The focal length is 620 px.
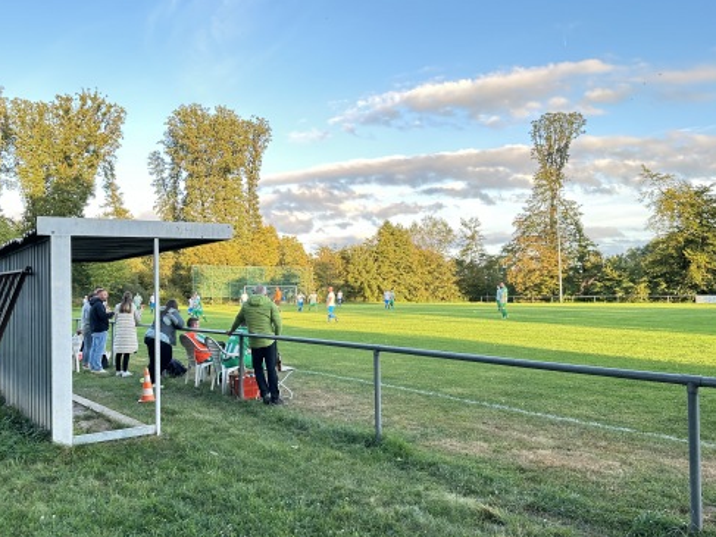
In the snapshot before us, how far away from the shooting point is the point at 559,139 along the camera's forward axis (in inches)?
2906

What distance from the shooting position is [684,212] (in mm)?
64093

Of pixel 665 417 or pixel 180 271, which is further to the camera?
pixel 180 271

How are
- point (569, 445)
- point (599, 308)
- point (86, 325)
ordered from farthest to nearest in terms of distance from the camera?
point (599, 308) > point (86, 325) > point (569, 445)

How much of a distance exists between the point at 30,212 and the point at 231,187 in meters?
18.2

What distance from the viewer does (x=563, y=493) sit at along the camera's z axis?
4.68 metres

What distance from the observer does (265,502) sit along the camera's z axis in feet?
14.3

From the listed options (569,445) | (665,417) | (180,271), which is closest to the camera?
(569,445)

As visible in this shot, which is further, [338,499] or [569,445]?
[569,445]

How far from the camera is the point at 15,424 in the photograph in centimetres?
664

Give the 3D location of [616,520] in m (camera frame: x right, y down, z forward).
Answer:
(1.72, 1.68, 4.17)

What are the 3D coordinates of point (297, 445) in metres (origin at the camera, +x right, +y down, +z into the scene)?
(-0.60, 1.75, 6.06)

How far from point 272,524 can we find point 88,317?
29.9 feet

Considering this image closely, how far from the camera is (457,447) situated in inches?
242

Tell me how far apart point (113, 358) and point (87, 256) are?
3.10 m

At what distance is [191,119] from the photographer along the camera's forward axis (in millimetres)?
58670

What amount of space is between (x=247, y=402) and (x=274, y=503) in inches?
163

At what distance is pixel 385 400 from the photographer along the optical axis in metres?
8.76

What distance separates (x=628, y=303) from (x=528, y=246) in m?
16.0

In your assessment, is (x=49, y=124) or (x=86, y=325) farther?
(x=49, y=124)

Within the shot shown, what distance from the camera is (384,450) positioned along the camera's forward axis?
5.83 meters

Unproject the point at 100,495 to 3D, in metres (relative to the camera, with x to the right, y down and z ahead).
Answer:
(-1.94, 1.71, 4.54)

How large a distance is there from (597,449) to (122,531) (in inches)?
176
